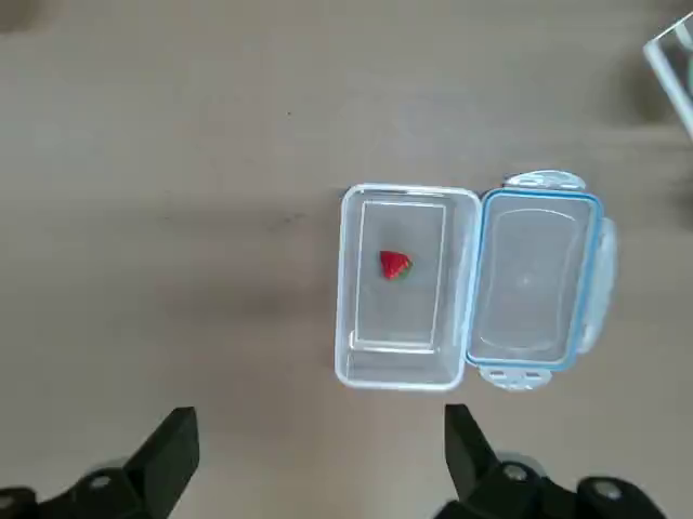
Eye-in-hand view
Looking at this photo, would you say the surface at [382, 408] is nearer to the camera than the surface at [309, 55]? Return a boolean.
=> False
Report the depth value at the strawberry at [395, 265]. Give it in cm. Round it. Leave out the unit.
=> 46
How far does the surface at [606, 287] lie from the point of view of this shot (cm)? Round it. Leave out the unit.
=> 47
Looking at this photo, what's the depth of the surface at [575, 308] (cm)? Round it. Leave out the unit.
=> 47
